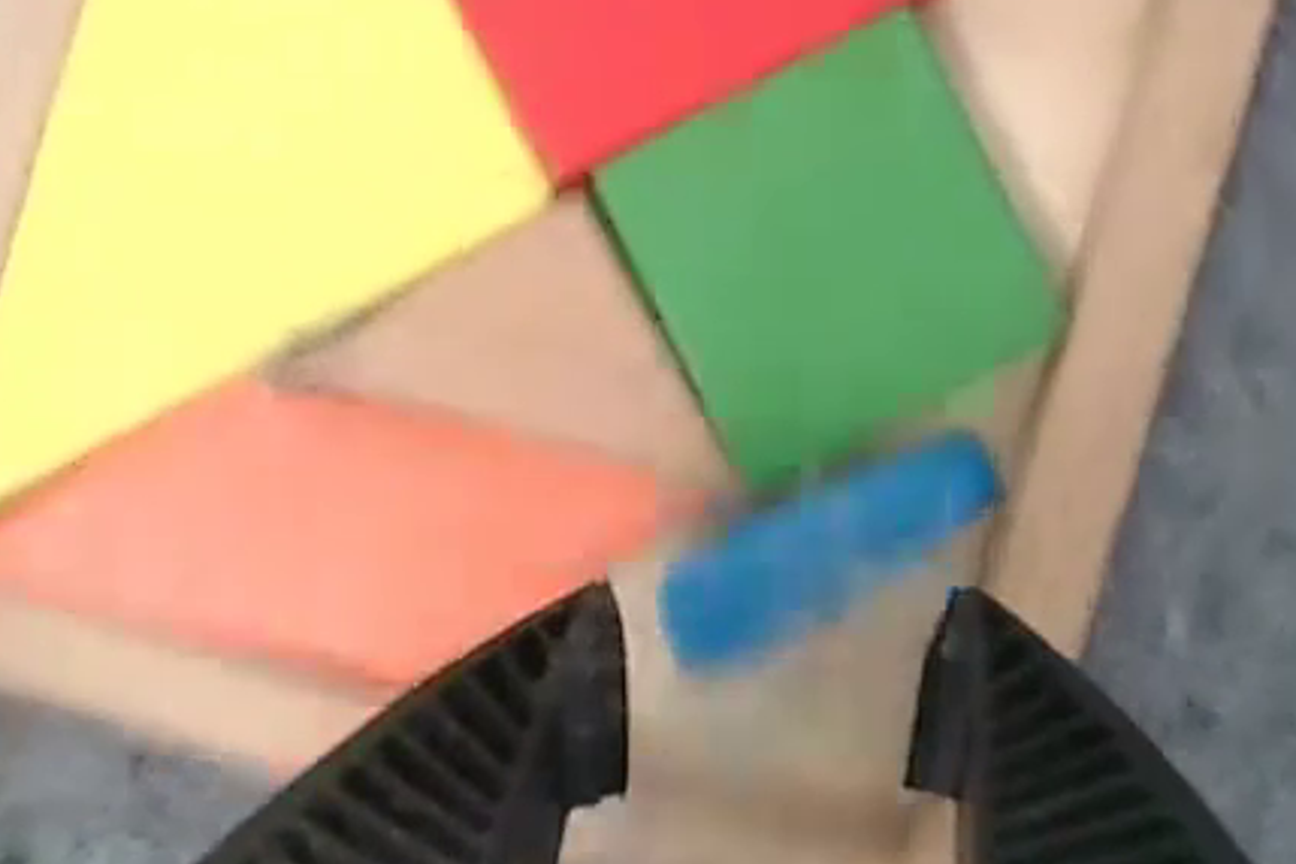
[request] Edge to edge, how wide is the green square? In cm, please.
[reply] About 3.9cm
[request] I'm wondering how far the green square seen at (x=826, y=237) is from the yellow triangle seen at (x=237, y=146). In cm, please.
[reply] About 6.4cm
